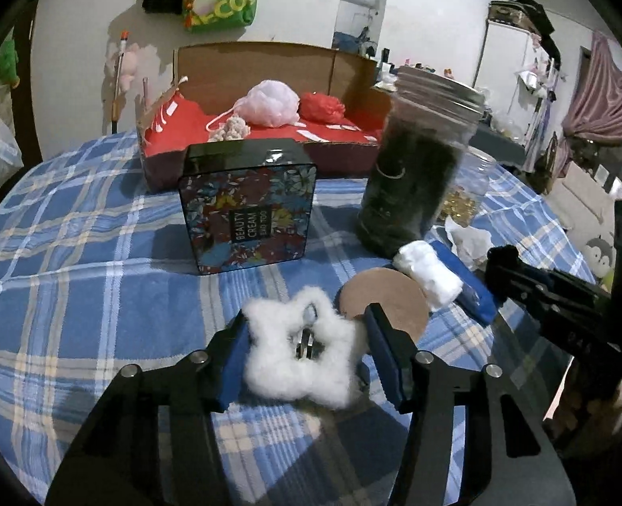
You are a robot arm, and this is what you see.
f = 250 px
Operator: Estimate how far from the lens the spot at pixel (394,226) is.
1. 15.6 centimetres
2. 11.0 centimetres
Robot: 1
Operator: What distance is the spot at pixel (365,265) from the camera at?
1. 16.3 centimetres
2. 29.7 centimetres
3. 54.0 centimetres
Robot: 1
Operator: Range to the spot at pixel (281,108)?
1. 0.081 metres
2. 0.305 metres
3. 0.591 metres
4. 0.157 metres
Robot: 2
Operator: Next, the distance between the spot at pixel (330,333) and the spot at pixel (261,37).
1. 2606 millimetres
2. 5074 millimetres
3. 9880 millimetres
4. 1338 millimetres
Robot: 4
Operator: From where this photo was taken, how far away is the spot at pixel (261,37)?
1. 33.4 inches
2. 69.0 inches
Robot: 1
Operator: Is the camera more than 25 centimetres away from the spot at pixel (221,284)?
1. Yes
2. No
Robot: 2
